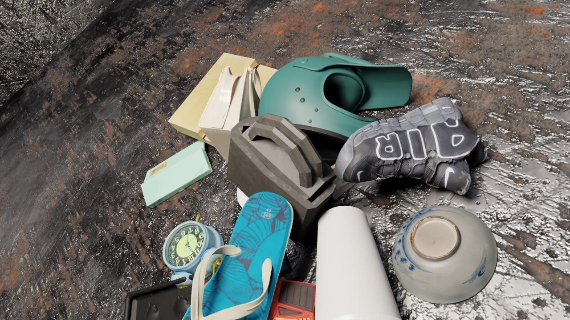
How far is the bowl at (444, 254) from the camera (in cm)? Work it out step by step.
Opposite edges: (392, 254), (497, 254)
Physical size across the view ≈ 15.0 cm
Size in pixels = 497 - 392 = 105 px
Focal length ≈ 410 px
Distance from the camera = focal length · physical size / size in pixels = 410 · 15.0 / 105 = 58.6 cm
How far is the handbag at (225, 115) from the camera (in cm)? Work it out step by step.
Opposite edges: (253, 66), (215, 148)
Physical size across the view ≈ 18.8 cm
Size in pixels = √((253 - 215)² + (148 - 66)²) = 90 px
Distance from the camera = focal length · physical size / size in pixels = 410 · 18.8 / 90 = 85.6 cm
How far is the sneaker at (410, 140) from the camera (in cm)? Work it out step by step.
Opposite edges: (345, 142), (487, 158)
Physical size across the view ≈ 22.1 cm
Size in pixels = √((487 - 345)² + (158 - 142)²) = 143 px
Distance from the camera = focal length · physical size / size in pixels = 410 · 22.1 / 143 = 63.4 cm
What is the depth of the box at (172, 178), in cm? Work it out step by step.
Opposite edges: (142, 194), (207, 155)
Physical size across the view ≈ 18.8 cm
Size in pixels = √((207 - 142)² + (194 - 155)²) = 76 px
Distance from the camera = focal length · physical size / size in pixels = 410 · 18.8 / 76 = 101.4 cm
